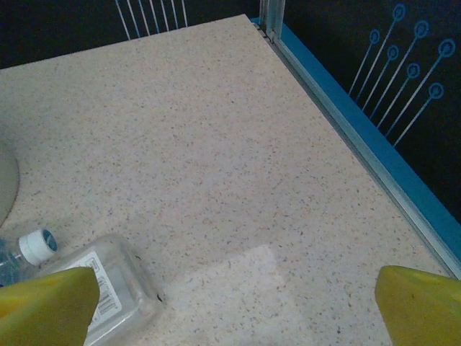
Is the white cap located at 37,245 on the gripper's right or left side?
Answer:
left
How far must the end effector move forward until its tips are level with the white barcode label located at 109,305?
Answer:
~8.9 centimetres
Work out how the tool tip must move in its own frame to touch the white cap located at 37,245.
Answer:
left: 18.6 centimetres, down: 10.4 centimetres, forward: 13.9 centimetres
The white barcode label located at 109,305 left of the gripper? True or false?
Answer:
true
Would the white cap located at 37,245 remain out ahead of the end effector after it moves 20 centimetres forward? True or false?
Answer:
false
